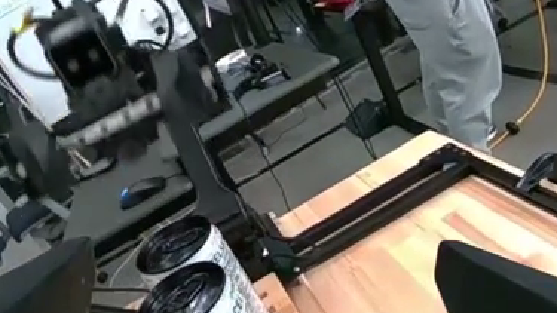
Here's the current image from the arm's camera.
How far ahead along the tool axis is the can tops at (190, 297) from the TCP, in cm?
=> 11.2 centimetres
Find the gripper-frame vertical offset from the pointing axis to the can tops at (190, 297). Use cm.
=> down: 9.0 centimetres
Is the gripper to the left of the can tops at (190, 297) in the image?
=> no
